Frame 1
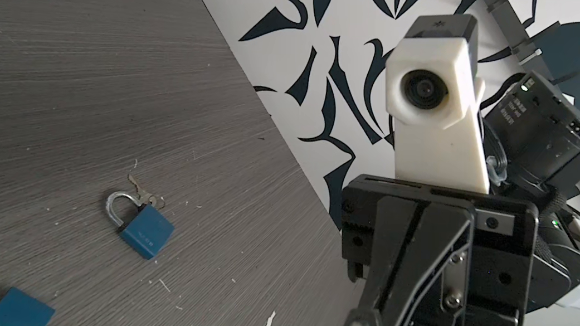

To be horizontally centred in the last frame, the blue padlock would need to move right.
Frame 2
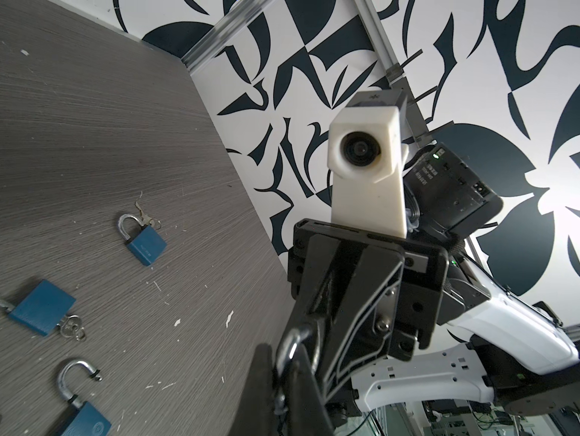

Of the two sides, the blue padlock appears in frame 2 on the left.
